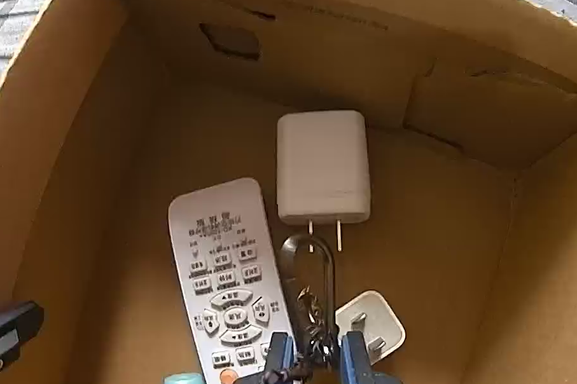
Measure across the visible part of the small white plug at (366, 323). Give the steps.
Physical span ≈ 2.8 cm
Opposite edges: (351, 300), (388, 355)
Span in the image = √((388 - 351)² + (355 - 300)²) = 66 px
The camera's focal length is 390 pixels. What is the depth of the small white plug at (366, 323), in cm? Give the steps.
Depth = focal length × physical span / span in the image = 390 × 2.8 / 66 = 16.5 cm
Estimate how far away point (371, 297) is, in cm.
16.2
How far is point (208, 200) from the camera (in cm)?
17.8
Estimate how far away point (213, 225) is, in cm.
17.5
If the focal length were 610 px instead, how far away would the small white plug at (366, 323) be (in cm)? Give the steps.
Depth = focal length × physical span / span in the image = 610 × 2.8 / 66 = 25.9 cm
